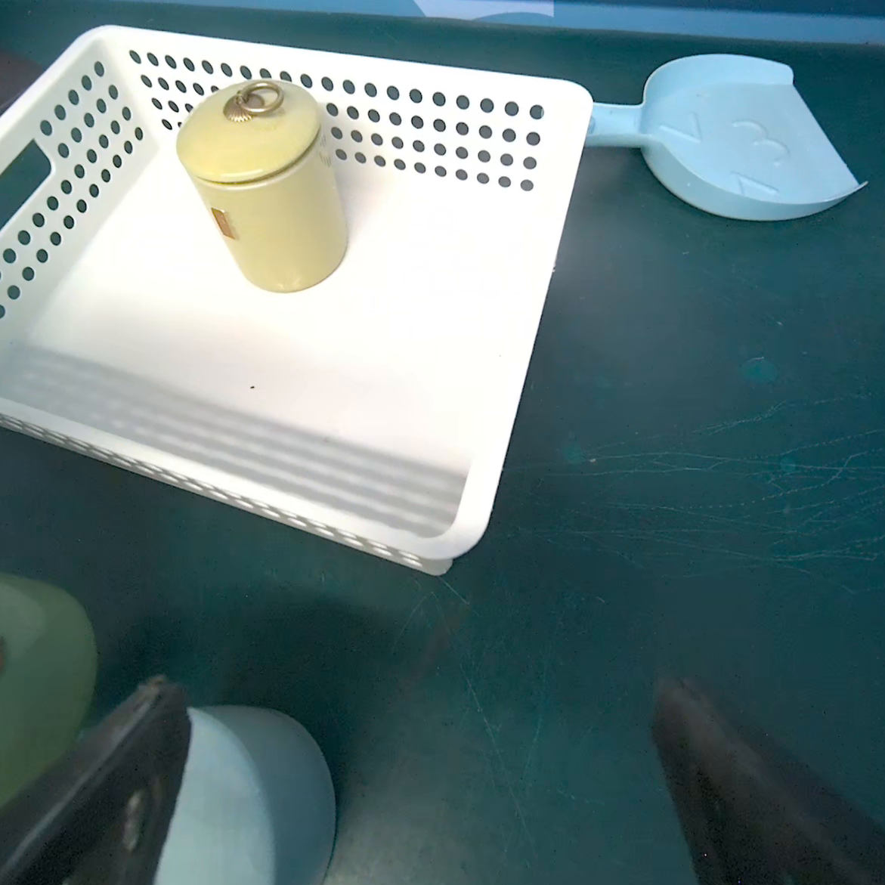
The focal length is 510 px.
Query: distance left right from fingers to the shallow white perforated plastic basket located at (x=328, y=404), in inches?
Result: left by 2.0
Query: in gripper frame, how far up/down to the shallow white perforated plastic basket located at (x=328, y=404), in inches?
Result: down by 1.3
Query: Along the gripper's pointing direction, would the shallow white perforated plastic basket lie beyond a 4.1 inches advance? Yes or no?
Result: Yes
